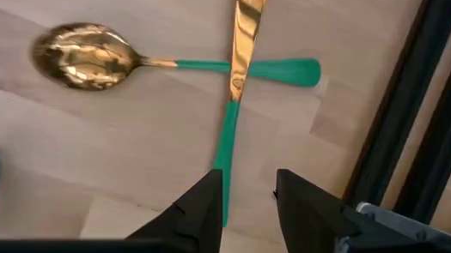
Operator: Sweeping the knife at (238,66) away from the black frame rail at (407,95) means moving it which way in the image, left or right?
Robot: Left
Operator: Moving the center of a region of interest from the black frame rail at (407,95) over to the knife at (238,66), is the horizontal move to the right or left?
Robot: Left
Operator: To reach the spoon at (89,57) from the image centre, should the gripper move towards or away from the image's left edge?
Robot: Towards
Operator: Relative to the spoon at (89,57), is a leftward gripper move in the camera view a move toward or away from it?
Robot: Toward
